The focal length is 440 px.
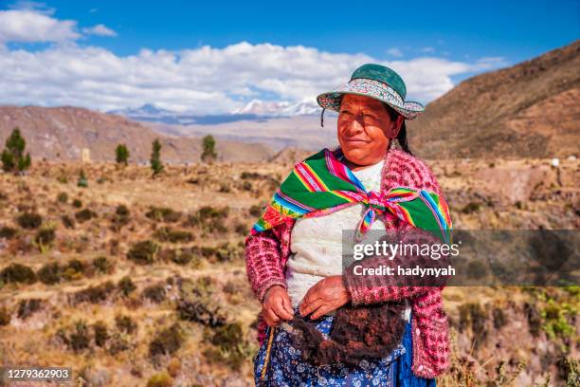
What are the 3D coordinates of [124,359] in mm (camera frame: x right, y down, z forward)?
(-3583, 3583, 9461)

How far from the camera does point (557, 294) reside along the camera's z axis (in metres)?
11.7

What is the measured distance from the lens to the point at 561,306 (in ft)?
35.7

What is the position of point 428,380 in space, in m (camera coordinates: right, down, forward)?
(0.69, 0.94, 2.18)

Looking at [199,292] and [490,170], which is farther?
[490,170]

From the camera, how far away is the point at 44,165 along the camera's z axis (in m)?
43.4

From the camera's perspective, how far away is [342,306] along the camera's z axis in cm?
192

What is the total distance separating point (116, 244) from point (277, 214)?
45.7ft

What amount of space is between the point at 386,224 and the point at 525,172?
28.5 m

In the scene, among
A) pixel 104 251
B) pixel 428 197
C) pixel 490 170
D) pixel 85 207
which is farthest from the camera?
pixel 490 170

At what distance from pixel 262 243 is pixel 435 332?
0.92 meters

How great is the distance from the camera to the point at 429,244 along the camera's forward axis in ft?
6.09

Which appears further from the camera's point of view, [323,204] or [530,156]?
[530,156]

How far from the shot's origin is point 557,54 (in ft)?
248

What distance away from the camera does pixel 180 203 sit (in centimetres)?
2081

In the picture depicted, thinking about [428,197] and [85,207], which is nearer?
[428,197]

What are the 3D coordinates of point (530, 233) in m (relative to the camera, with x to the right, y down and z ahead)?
(8.44, 1.42, 15.34)

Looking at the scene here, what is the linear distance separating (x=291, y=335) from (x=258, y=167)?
33958mm

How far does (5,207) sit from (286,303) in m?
18.5

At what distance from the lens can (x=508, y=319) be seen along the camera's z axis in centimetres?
1068

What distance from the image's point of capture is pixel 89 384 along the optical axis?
27.8ft

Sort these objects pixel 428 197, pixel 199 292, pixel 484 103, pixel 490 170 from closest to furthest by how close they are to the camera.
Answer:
pixel 428 197, pixel 199 292, pixel 490 170, pixel 484 103

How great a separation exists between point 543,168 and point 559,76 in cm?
4987
